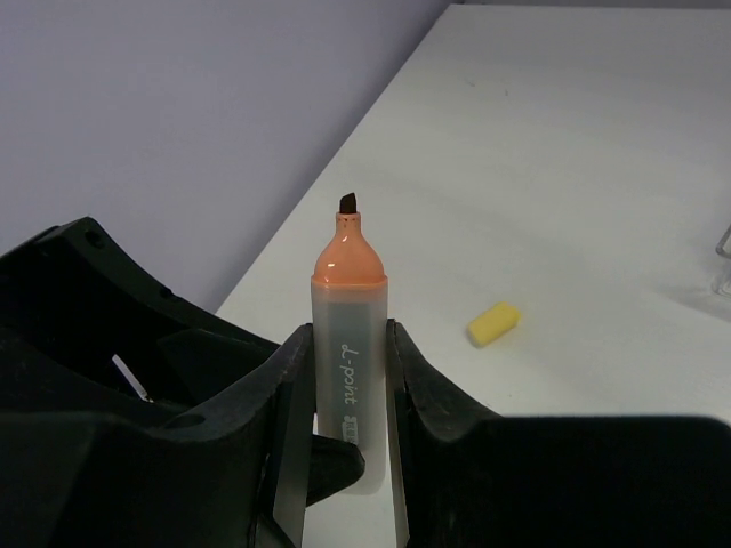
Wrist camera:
1. How much greater is the camera distance to the surface at <529, 392> than to the surface at <329, 270>?
[a] 223 millimetres
[b] 950 millimetres
[c] 460 millimetres
[d] 1960 millimetres
[a]
2. Depth reading at the surface at <233, 53>?
[a] 282 millimetres
[b] 493 millimetres
[b]
3. Looking at this photo, what's the depth of the surface at <540, 322>?
[a] 263 millimetres
[b] 762 millimetres
[c] 535 millimetres
[d] 375 millimetres
[d]
4. Please tell me whether the surface at <191, 169> or the surface at <562, 218> is farther from the camera.
[a] the surface at <562, 218>
[b] the surface at <191, 169>
[b]
